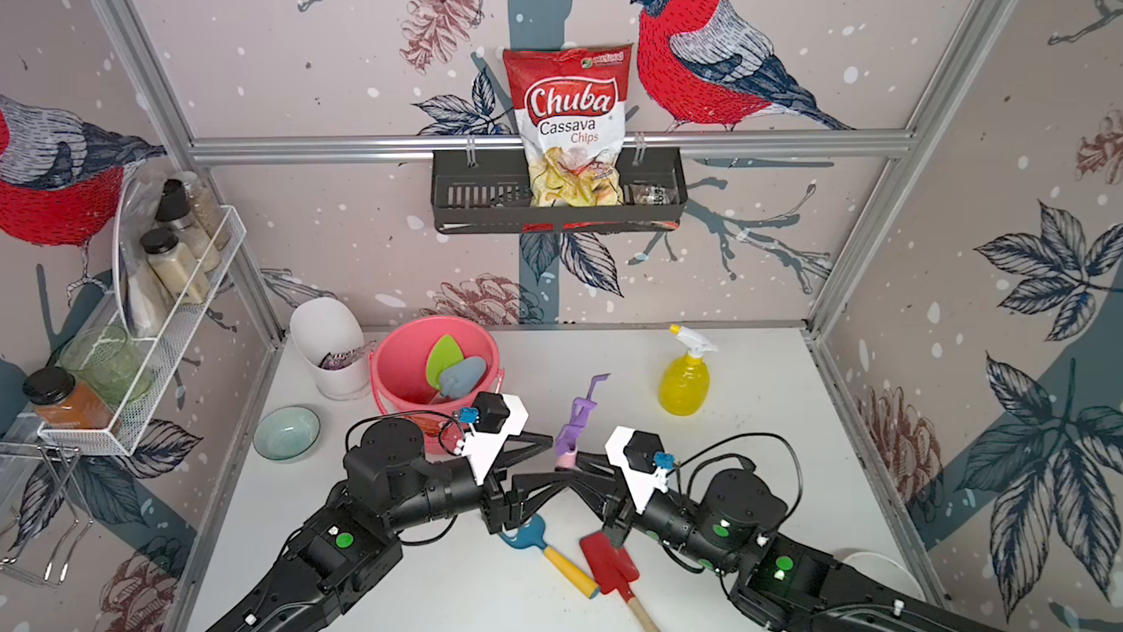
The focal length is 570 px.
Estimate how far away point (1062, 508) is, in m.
0.72
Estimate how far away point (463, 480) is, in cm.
57.8
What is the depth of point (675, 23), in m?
0.85
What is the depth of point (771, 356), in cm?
120.8
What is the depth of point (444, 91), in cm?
91.6
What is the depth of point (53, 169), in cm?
71.9
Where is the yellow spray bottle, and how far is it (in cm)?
(686, 379), 102.1 cm
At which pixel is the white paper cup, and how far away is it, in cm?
(327, 333), 105.0 cm
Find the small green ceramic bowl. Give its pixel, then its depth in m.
(279, 432), 1.029 m
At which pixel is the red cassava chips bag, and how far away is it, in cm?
(569, 104), 81.5 cm
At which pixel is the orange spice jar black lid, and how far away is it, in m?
(56, 397), 0.599 m
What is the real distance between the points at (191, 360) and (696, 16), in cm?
98.7
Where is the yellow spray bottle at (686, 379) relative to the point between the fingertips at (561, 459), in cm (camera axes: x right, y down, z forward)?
25.3, -8.6, 38.4
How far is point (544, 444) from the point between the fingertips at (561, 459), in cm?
2.9
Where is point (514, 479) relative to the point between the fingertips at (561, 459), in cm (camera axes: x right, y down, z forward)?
-5.2, 1.0, -6.6
